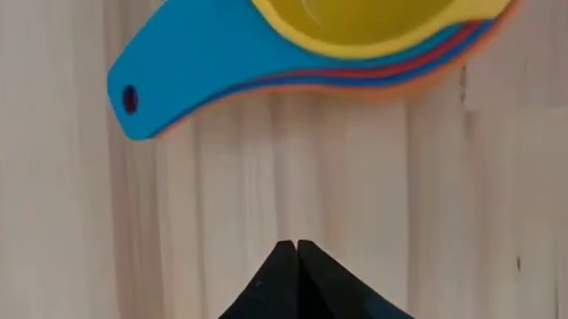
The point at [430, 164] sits 17 cm from the camera.
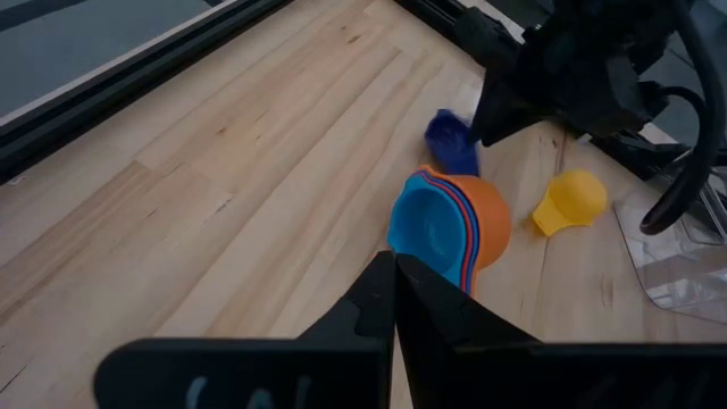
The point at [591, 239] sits 43 cm from the camera.
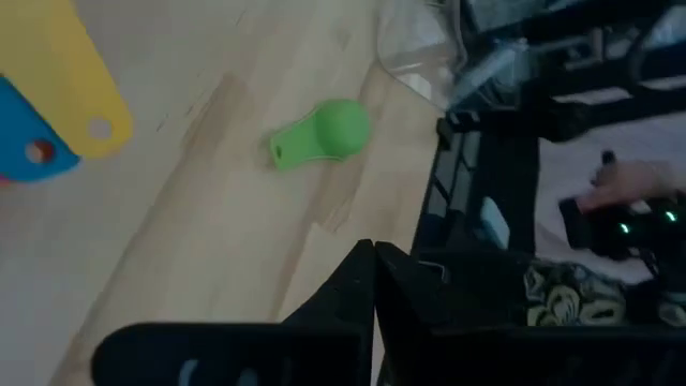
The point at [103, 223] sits 20 cm from the camera.
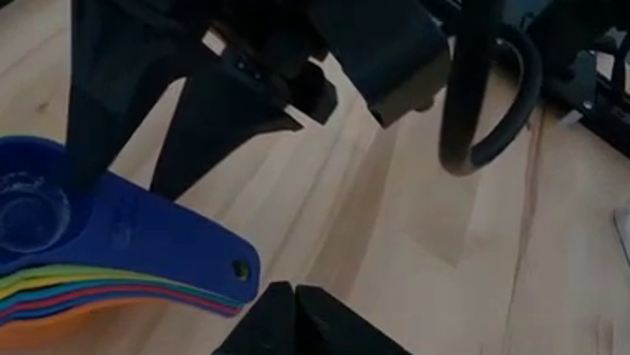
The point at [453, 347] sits 34 cm from the camera.
